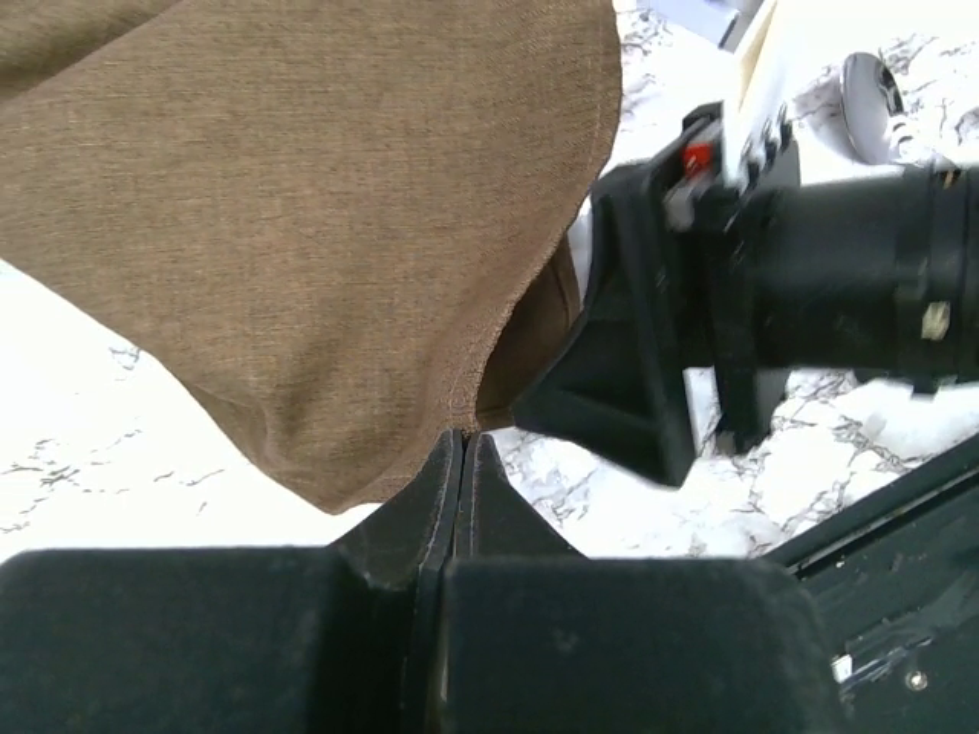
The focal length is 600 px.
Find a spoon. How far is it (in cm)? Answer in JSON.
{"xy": [884, 138], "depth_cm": 30.7}
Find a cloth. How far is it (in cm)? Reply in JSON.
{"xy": [314, 199], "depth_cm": 23.2}
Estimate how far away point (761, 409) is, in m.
0.173
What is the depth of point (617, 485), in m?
0.291
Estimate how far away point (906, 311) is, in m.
0.144
